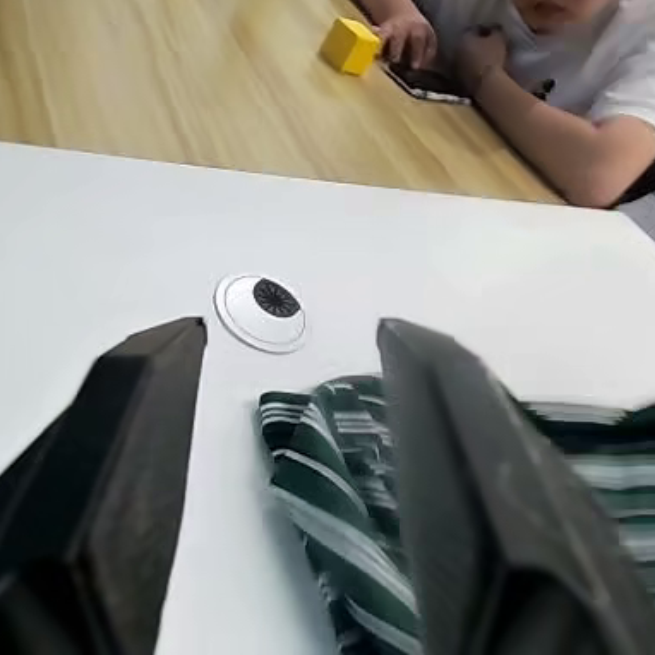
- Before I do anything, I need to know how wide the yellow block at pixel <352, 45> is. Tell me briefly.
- Measured across, the yellow block at pixel <352, 45> comes to 6.6 centimeters.
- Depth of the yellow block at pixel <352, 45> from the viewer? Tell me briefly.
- The yellow block at pixel <352, 45> sits 64.9 centimeters from the camera.
